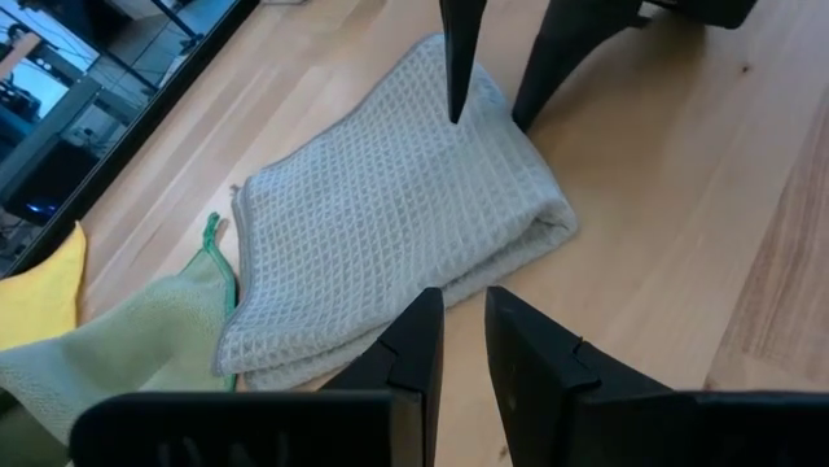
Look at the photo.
You point straight at the green towel at x=143, y=349 after moving 19.2 cm to the left and 10.8 cm down.
For the fingertips to be even with the green towel at x=143, y=349, the arm must advance 13.5 cm.
The left/right gap between the gripper fingers and the terry cloth at x=412, y=203 measures 1.4 cm to the left.
Seen from the camera, the terry cloth at x=412, y=203 lies at a depth of 25.0 cm.
